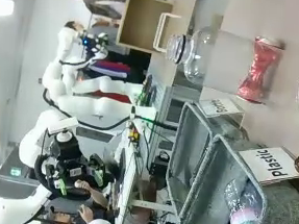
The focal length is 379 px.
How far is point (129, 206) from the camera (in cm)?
270.8
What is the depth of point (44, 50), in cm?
544.4
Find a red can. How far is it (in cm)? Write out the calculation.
Position in the image: (259, 71)
Edges: (249, 101), (270, 41)
Apparent size = √((270 - 249)² + (101 - 41)²) = 64 px
True size ≈ 11.9 cm
Depth = focal length · true size / apparent size = 379 · 11.9 / 64 = 70.5 cm
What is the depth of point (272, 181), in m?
0.49
